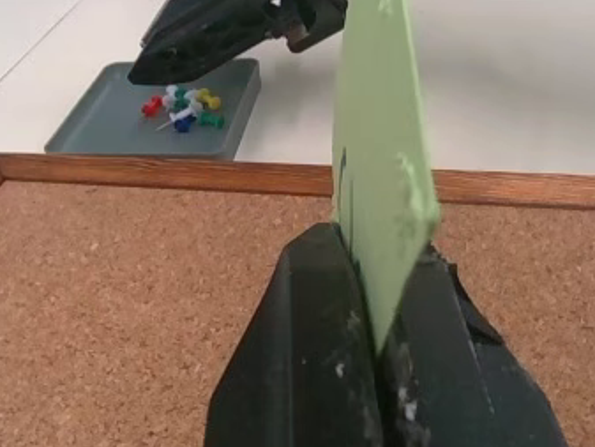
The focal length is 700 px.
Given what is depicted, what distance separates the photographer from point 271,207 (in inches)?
10.71

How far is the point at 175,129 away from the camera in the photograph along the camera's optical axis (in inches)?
12.86

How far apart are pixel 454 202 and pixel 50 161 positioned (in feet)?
0.572

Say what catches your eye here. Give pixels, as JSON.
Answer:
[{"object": "green note", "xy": [380, 112]}]

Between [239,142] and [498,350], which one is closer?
[498,350]

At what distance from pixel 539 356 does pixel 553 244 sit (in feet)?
0.162

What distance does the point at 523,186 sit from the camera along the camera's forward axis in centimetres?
25.9

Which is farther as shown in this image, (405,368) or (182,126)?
(182,126)

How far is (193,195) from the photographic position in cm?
28.4

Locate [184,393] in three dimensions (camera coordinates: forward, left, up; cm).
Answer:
(20.9, 3.4, -5.0)

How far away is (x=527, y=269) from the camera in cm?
23.1

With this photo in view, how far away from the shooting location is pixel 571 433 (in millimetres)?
185

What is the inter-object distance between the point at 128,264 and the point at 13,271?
0.044 metres

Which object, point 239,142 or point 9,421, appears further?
point 239,142

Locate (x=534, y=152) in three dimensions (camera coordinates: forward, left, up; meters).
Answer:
(0.274, -0.093, 0.028)

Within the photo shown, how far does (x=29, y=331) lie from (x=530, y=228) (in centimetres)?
17.7

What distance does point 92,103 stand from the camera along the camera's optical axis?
368 millimetres

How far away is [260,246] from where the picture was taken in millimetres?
255
